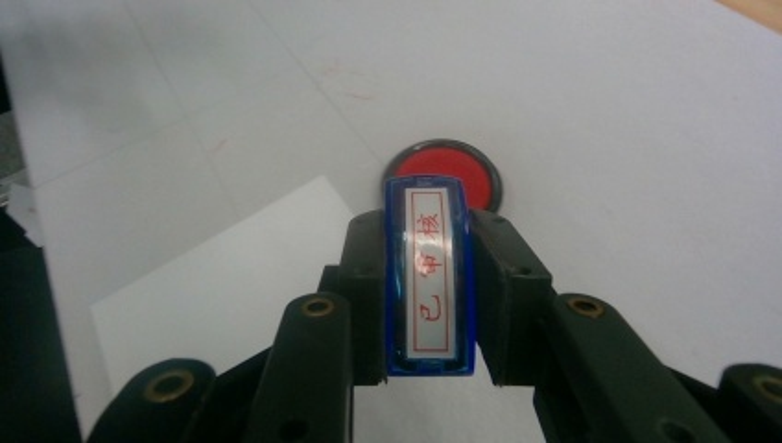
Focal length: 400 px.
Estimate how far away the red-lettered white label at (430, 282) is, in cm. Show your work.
Real span ≈ 4.0 cm
Edges: (430, 189), (430, 357)
Span in the image = 357 − 189 = 168 px
Depth = focal length × real span / span in the image = 400 × 4.0 / 168 = 9.5 cm
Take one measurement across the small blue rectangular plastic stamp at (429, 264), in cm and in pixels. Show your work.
Real span ≈ 4.9 cm
Edges: (429, 176), (429, 373)
Span in the image = 373 − 176 = 197 px
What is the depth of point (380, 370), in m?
0.081
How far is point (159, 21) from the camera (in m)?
0.341
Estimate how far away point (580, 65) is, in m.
0.286
